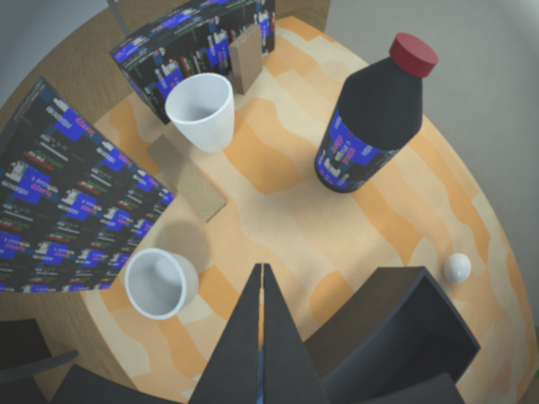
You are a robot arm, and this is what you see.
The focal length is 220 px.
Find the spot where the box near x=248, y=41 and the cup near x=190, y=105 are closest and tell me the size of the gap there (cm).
4.2
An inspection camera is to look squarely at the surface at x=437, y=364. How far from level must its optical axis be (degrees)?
0
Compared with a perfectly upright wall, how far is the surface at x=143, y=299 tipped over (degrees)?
4
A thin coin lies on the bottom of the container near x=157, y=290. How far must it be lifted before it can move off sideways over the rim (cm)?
4.2
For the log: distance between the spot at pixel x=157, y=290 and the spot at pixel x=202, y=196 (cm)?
12.5
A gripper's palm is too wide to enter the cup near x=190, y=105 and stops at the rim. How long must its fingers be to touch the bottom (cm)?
7.4
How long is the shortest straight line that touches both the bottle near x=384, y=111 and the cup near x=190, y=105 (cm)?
9.8
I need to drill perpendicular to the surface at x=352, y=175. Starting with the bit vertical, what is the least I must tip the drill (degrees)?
90
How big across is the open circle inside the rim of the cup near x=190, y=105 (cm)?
6.7
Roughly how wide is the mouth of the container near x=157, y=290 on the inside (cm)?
6.3
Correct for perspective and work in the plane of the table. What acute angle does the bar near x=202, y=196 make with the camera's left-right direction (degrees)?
45
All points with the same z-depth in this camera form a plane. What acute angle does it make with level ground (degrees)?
15
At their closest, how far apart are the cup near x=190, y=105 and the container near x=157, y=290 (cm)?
12.0
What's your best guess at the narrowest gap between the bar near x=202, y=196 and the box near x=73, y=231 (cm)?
0.7
